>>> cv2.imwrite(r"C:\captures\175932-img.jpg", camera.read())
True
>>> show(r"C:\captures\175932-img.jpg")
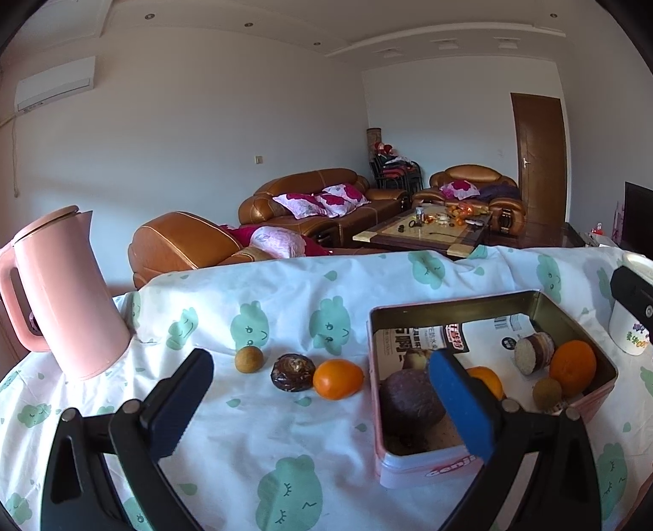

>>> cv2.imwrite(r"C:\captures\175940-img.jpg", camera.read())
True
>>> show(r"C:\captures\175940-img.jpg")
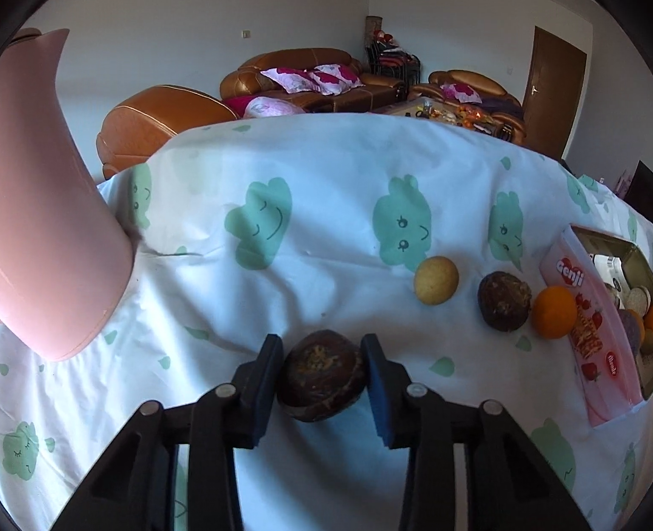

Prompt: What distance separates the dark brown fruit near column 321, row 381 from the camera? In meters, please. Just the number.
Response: 0.09

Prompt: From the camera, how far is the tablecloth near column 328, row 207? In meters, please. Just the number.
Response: 0.16

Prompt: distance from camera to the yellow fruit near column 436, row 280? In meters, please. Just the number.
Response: 0.13

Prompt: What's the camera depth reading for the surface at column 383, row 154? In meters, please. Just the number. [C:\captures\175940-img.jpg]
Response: 0.16

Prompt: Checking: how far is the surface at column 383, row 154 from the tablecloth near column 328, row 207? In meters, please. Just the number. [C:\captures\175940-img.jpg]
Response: 0.05

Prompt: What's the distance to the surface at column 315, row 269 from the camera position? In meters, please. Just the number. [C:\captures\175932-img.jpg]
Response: 0.30

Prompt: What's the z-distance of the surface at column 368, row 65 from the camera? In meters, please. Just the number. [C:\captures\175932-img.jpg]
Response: 3.61

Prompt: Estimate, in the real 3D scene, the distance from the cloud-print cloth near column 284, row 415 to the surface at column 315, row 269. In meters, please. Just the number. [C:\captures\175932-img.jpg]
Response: 0.16

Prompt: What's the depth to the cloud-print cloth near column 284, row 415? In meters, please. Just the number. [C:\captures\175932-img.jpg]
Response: 0.18

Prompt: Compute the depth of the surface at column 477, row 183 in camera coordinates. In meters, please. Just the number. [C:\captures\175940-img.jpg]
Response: 0.16

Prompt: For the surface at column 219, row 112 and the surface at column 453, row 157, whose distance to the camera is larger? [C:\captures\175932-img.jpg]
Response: surface at column 453, row 157

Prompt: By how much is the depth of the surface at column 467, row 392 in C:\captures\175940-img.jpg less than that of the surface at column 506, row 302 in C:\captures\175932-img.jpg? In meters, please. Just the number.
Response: 0.12

